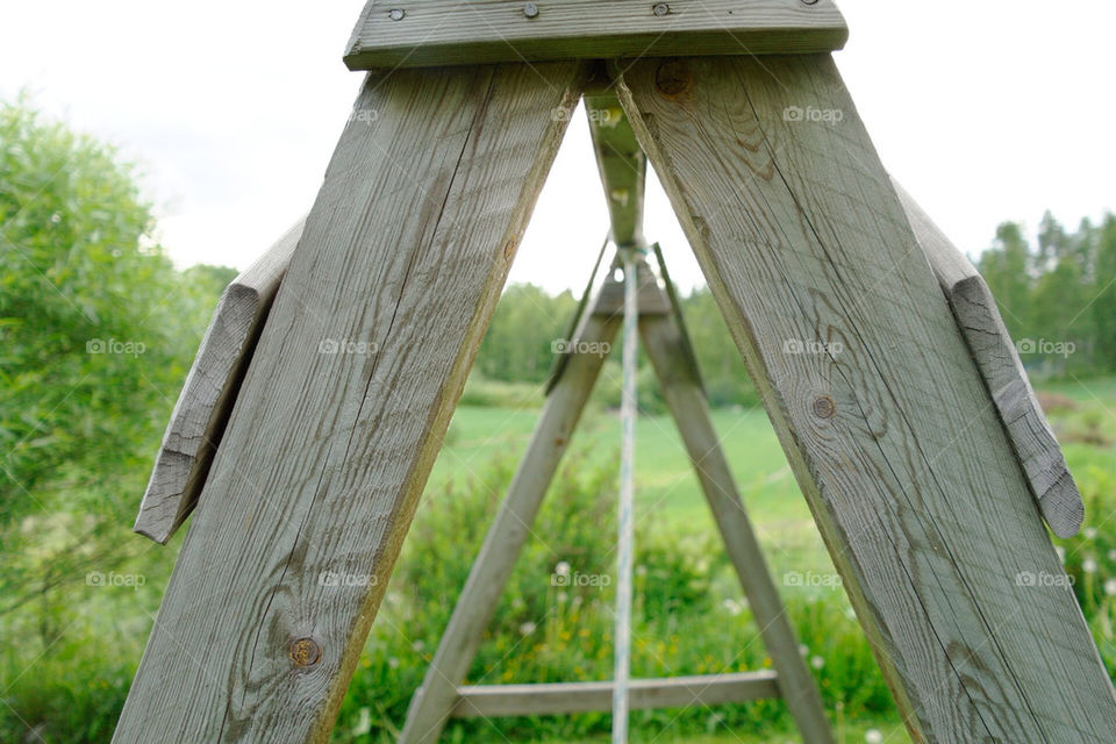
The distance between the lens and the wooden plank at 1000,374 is 52 centimetres.
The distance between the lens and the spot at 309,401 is 53 centimetres.
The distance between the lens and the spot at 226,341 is 53 centimetres.
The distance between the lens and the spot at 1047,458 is 51 centimetres.
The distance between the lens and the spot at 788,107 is 54 centimetres.
